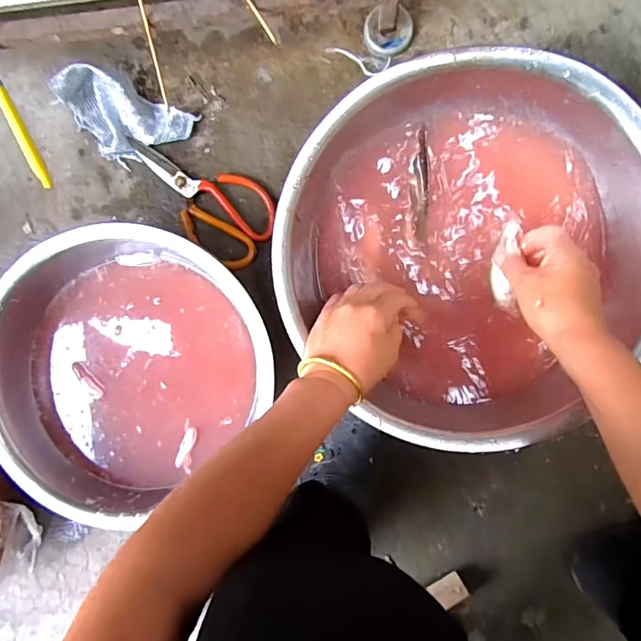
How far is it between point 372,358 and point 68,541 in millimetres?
490

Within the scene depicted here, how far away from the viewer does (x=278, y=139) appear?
1.818ft

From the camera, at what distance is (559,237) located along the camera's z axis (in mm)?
435

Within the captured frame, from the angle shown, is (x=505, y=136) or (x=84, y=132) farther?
(x=84, y=132)

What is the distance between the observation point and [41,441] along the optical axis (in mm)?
531

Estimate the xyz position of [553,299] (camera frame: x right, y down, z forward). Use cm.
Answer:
(20.0, -1.8, 39.5)

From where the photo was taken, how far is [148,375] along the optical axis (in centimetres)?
53.7

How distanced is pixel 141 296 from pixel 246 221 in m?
0.153

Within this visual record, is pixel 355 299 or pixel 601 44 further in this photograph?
pixel 601 44

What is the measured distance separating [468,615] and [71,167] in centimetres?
73.9

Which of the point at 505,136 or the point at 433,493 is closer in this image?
the point at 505,136

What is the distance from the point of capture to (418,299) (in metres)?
0.525

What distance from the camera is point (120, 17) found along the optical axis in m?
0.479

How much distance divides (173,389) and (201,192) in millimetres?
240

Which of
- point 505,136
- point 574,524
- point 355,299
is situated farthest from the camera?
point 574,524

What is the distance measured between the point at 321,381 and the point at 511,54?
34.6 cm

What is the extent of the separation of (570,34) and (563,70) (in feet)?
0.495

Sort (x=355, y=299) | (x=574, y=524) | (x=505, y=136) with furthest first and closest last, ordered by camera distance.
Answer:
(x=574, y=524) > (x=505, y=136) > (x=355, y=299)

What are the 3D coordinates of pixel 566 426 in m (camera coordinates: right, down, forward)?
(0.235, 0.101, 0.439)

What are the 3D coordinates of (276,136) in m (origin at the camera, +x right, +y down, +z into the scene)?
(-0.054, -0.221, 0.555)

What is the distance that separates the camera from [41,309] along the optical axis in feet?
1.760

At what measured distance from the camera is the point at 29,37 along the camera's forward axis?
0.487 meters

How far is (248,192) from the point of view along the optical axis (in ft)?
1.835
